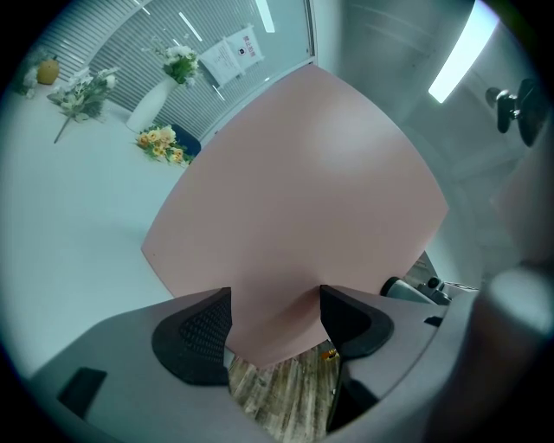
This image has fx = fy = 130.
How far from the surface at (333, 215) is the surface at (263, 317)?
Approx. 3.8 in
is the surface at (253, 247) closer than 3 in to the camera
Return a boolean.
False
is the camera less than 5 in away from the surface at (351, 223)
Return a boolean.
True
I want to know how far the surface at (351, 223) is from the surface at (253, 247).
Approx. 2.9 in
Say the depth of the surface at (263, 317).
Approx. 3.6 in
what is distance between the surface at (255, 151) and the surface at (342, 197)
Approx. 2.9 in
